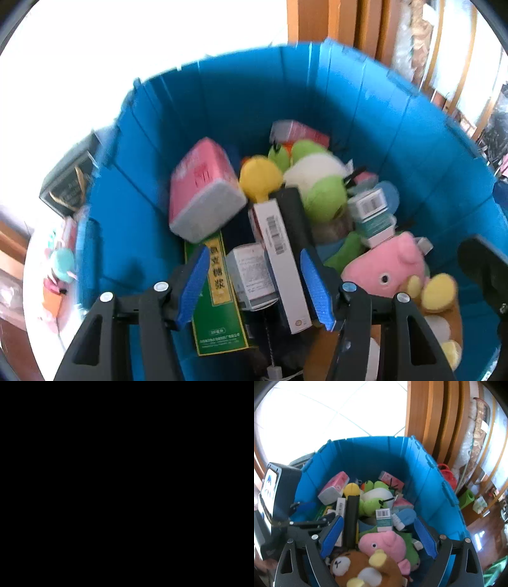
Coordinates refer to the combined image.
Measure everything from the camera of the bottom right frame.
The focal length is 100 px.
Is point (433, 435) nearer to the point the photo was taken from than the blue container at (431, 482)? no
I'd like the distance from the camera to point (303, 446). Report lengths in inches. around 21.9 in
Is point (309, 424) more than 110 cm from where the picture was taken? no
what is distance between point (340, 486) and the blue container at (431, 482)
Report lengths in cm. around 27.0 cm
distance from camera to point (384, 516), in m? around 0.236 m
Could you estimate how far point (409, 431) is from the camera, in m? around 0.507 m
